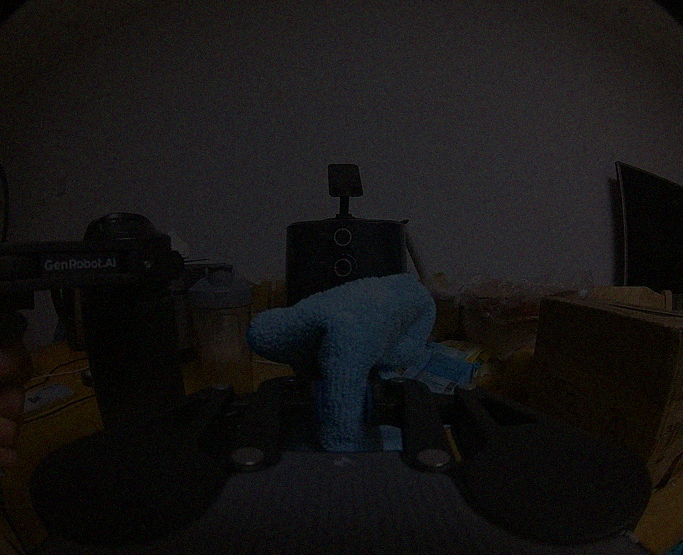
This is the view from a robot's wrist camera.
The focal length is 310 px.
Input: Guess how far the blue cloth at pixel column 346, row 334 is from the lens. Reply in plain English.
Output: 10.6 cm.
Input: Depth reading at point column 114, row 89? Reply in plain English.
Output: I'd say 101.6 cm.
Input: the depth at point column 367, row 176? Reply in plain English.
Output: Estimated at 100.2 cm.
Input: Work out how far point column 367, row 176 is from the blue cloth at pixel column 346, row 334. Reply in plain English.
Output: That's roughly 97.7 cm.
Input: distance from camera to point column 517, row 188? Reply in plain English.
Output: About 96.7 cm.
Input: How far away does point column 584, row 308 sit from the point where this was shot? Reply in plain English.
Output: It's about 24.5 cm away.
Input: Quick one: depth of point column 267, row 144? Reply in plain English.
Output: Depth: 101.0 cm.
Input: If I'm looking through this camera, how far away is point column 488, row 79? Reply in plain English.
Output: 93.0 cm, roughly.
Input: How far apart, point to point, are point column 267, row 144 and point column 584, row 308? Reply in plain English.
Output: ~105.1 cm
